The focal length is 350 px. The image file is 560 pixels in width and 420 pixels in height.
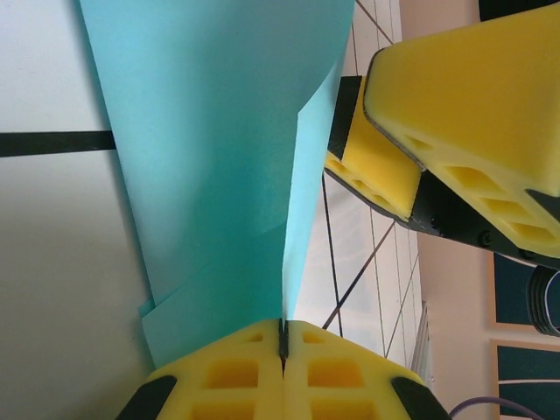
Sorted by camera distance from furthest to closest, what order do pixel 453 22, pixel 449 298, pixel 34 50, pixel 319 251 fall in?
pixel 449 298
pixel 453 22
pixel 319 251
pixel 34 50

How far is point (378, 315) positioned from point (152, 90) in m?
0.268

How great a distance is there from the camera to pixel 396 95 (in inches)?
2.75

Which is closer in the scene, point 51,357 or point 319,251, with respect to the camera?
point 51,357

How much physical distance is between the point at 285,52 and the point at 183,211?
0.039m

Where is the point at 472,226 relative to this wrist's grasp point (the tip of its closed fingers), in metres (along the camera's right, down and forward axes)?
(0.075, -0.029, 0.041)

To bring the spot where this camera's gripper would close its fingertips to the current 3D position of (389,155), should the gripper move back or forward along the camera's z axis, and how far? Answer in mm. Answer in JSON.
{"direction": "forward", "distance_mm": 36}

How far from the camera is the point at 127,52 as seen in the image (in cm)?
6.8

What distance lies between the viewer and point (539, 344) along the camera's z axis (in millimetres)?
570

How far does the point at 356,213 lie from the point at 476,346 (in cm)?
53.3

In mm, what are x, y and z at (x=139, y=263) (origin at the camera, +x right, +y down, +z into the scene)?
(-32, 12, 80)

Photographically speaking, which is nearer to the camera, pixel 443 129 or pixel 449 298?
pixel 443 129

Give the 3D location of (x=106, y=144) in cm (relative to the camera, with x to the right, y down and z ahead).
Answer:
(-3.7, -1.4, 7.3)

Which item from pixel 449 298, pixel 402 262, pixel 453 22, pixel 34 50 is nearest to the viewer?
pixel 34 50

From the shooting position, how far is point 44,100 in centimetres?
6.2

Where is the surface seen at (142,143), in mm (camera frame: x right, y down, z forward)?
(-28, -14, 72)

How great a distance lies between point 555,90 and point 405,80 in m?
0.025

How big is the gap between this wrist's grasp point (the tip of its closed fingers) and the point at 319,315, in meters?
0.085

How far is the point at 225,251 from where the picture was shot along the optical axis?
0.258 ft

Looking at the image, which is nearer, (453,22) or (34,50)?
(34,50)

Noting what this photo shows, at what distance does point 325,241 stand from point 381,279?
141 mm

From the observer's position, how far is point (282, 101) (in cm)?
7.0

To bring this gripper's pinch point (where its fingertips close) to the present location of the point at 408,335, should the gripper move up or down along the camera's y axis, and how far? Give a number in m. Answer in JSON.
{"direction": "down", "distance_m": 0.119}

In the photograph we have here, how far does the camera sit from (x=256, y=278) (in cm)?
7.9

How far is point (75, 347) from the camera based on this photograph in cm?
6.6

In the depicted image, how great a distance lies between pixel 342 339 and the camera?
7.9cm

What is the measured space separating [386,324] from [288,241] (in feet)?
0.900
